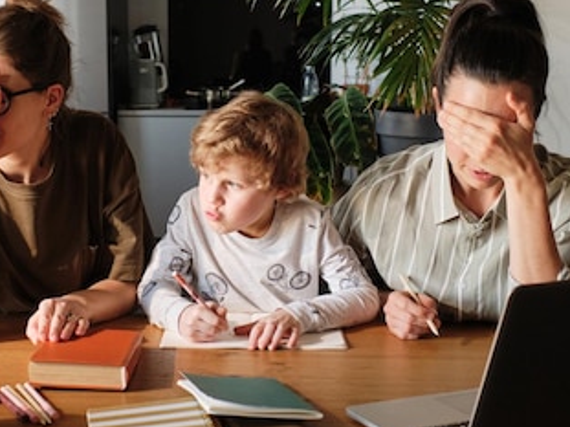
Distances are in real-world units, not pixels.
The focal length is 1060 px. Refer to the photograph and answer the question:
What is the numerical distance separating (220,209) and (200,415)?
615 millimetres

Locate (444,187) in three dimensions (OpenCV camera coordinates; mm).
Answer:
(265, -43, 1818)

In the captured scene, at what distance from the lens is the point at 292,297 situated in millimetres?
1840

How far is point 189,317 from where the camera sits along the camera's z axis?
1.61 meters

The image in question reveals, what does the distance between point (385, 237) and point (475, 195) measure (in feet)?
0.55

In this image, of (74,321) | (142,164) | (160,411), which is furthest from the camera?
(142,164)

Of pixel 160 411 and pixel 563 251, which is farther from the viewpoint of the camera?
pixel 563 251

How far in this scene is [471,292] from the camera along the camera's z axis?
1802 mm

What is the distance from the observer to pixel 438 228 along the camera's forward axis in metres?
1.82

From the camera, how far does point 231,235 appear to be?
1.85 metres

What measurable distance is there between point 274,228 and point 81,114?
0.41 m

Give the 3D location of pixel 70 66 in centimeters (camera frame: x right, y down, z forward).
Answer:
(-37, -26, 184)

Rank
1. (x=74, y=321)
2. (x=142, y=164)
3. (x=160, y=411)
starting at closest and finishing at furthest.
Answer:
(x=160, y=411), (x=74, y=321), (x=142, y=164)

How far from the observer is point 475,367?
5.02 feet

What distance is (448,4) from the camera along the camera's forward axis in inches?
143

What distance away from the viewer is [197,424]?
3.93ft

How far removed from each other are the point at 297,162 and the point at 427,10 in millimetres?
1629

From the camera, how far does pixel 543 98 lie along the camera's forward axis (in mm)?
1753

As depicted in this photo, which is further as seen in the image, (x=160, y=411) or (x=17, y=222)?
(x=17, y=222)

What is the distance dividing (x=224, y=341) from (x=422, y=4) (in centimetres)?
199

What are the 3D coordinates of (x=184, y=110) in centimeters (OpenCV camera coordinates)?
(-57, -58, 604)

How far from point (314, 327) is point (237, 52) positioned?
190 inches

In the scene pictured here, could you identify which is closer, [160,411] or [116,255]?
[160,411]
